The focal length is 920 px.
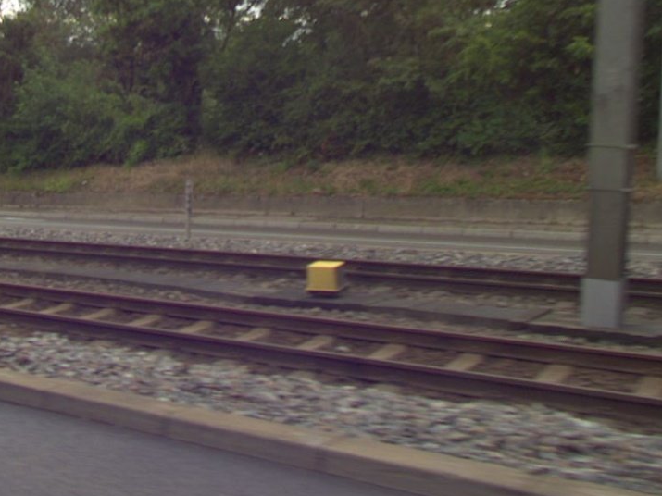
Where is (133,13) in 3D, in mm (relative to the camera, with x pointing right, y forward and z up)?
(-6337, 29193, 7437)

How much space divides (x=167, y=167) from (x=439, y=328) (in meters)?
22.2

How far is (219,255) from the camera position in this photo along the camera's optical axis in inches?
594

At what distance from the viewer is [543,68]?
75.2 ft

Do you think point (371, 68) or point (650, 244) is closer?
point (650, 244)

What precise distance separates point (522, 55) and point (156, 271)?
13406 millimetres

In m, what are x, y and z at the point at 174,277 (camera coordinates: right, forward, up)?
(-2.07, 12.28, -0.39)

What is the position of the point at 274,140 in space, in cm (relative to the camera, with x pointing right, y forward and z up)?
(-169, 2792, 312)

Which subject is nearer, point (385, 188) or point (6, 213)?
point (385, 188)

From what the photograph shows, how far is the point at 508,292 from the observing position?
10524 millimetres

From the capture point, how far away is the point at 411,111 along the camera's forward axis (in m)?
25.3

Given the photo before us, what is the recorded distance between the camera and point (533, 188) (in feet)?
74.7

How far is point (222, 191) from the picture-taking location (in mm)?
27257

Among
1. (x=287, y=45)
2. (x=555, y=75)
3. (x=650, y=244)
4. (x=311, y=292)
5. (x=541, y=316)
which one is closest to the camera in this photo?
(x=541, y=316)

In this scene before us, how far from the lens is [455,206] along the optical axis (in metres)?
23.1

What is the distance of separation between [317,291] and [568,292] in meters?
3.17

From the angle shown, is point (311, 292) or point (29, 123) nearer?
point (311, 292)

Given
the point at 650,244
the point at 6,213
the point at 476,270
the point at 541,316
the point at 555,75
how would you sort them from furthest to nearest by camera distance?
the point at 6,213
the point at 555,75
the point at 650,244
the point at 476,270
the point at 541,316

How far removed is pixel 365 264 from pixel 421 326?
4.70 meters

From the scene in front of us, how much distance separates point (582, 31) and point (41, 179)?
19.7 metres

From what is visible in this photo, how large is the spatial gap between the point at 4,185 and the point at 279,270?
25268mm

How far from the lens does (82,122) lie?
3218 centimetres

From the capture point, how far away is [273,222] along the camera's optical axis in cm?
2504
